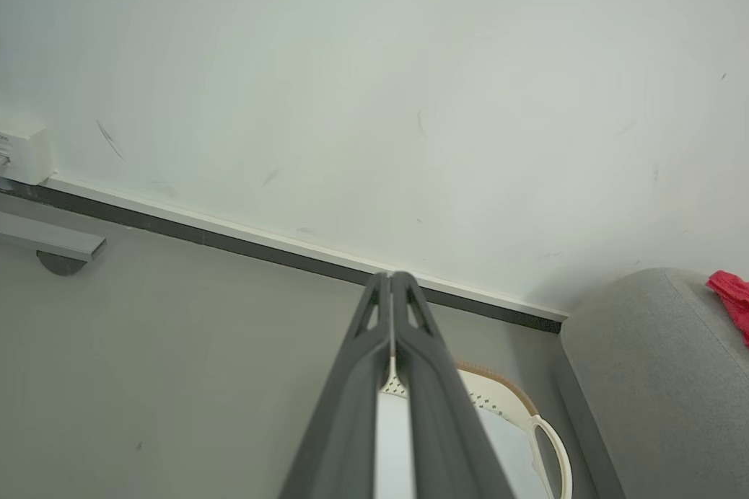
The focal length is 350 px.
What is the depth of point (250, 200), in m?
0.64
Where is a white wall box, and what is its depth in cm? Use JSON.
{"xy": [11, 146], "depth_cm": 52.2}
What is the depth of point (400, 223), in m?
0.68
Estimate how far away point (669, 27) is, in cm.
46.5
